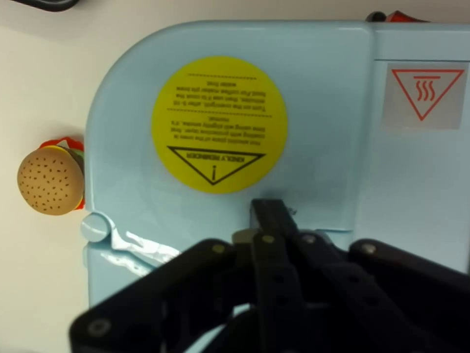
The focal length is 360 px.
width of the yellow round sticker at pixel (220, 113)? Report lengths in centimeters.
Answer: 6.5cm
